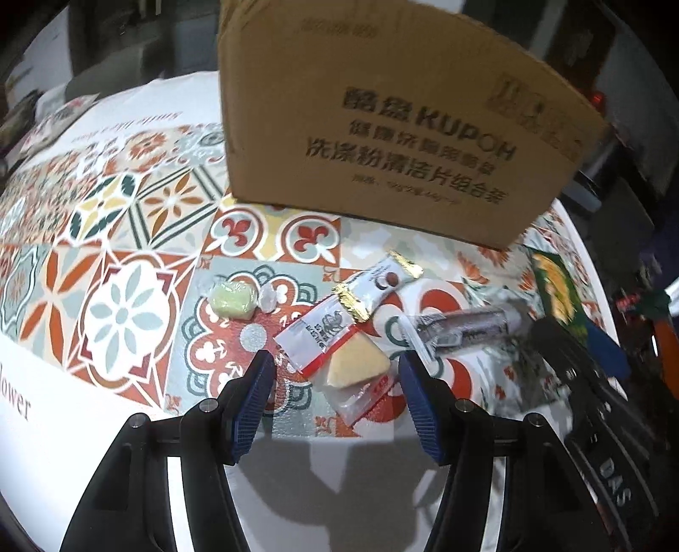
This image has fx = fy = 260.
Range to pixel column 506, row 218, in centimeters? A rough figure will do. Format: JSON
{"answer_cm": 16}
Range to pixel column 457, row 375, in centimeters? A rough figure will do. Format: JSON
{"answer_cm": 14}
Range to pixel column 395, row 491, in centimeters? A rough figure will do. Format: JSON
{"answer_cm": 10}
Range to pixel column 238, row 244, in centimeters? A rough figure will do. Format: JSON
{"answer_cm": 16}
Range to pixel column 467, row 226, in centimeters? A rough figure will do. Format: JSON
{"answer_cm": 18}
